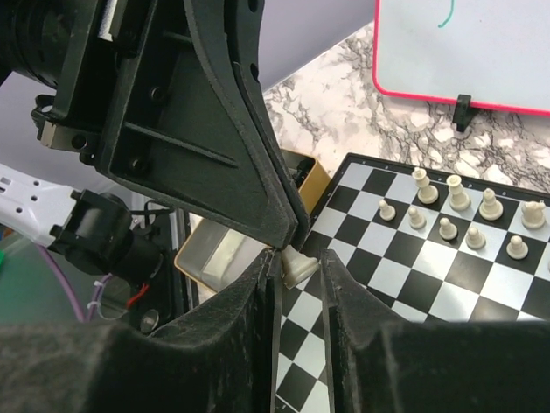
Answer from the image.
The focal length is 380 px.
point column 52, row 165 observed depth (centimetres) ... 74.4
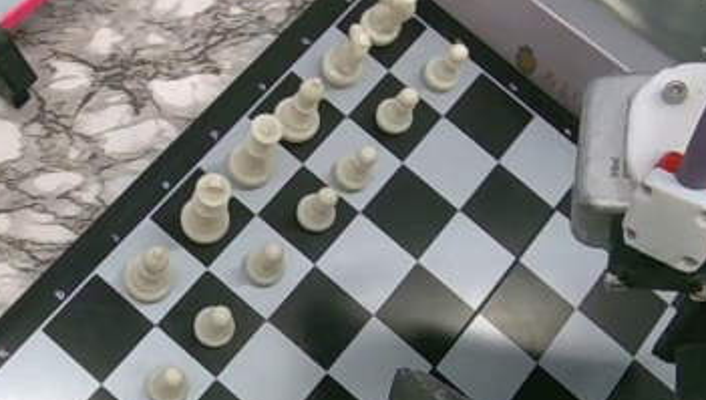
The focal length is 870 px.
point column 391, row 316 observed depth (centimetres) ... 36.4
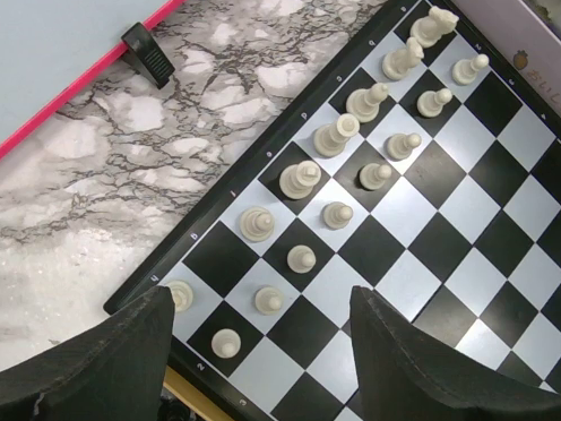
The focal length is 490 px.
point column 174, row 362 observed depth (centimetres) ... 26.7
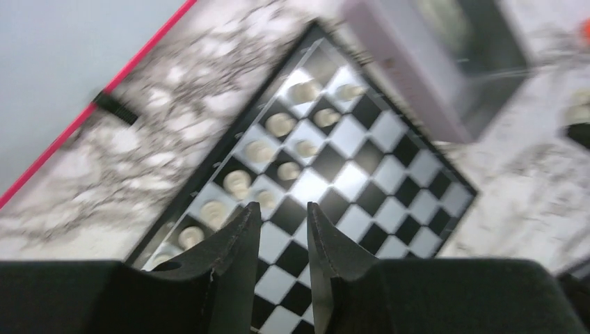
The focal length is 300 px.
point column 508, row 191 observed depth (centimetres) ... 40.5
